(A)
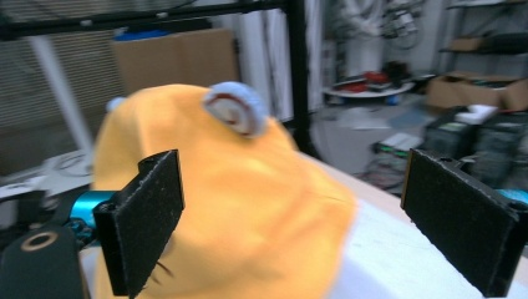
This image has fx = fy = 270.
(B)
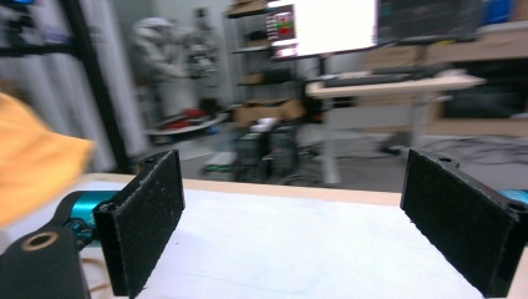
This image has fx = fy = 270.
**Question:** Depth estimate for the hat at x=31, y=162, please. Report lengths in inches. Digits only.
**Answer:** 10.0

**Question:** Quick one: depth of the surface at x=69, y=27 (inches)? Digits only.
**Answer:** 45.7

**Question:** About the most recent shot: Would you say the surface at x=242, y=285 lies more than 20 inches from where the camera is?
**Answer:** no

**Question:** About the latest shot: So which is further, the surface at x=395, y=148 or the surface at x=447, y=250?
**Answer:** surface at x=395, y=148

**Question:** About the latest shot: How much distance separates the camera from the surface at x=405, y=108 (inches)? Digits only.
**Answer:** 66.9

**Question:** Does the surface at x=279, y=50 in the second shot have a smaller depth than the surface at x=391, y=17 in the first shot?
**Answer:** yes

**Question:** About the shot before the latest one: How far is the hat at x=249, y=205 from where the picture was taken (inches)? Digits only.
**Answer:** 6.8

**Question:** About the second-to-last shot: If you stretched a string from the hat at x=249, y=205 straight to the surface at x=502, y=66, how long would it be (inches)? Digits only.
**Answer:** 120.3

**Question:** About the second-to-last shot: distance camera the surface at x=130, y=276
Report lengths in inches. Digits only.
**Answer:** 2.6

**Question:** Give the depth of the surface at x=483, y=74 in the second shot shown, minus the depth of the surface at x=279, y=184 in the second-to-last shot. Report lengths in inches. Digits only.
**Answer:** 75.5

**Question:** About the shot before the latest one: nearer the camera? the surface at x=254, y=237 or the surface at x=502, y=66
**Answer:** surface at x=254, y=237

